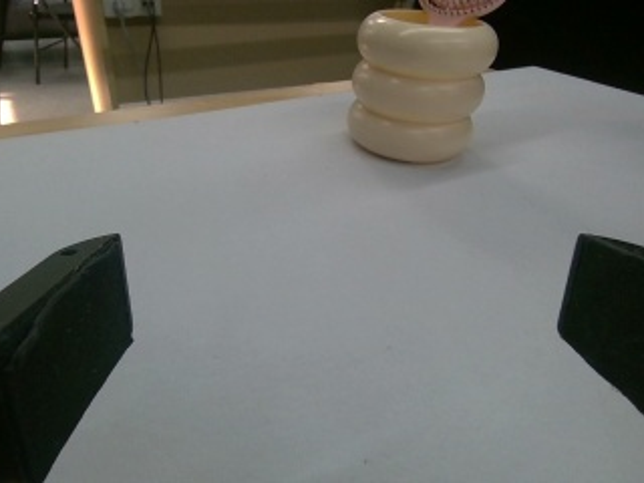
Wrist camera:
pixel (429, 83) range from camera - 0.314 m
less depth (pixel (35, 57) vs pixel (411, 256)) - Pixel (411, 256)
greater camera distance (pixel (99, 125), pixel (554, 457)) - Pixel (99, 125)
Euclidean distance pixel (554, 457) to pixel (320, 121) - 0.331 m
